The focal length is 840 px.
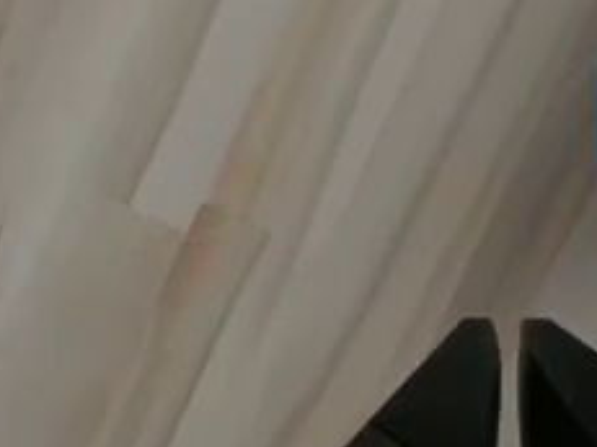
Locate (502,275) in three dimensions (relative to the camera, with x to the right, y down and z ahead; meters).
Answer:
(0.067, 0.017, 0.268)

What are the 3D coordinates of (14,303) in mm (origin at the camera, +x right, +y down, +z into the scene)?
(-96, 28, 309)

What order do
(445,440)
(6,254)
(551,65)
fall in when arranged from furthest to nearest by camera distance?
(6,254)
(551,65)
(445,440)

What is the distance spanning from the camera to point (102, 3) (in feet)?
0.977

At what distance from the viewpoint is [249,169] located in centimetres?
28.7

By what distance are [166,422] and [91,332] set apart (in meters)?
0.040

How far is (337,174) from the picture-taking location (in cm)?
28.0

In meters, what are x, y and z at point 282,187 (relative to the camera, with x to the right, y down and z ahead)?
(-0.004, -0.012, 0.285)

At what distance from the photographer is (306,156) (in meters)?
0.282

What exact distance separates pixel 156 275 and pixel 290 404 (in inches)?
2.49

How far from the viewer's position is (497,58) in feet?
0.872

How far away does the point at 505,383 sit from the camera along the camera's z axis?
0.871 feet

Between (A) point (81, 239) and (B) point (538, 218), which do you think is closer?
(B) point (538, 218)

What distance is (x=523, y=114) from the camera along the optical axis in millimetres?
264

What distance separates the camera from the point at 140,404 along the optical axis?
11.79 inches

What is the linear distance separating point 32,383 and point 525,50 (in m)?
0.203

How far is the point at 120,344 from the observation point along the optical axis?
0.300 m

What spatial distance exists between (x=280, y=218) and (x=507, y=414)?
99 millimetres

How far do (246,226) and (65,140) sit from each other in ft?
0.228

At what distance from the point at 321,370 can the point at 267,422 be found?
2.6cm

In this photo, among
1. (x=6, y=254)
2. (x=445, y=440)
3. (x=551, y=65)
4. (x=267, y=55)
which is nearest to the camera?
(x=445, y=440)

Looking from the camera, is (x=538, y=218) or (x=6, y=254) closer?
(x=538, y=218)

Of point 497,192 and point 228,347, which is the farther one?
point 228,347
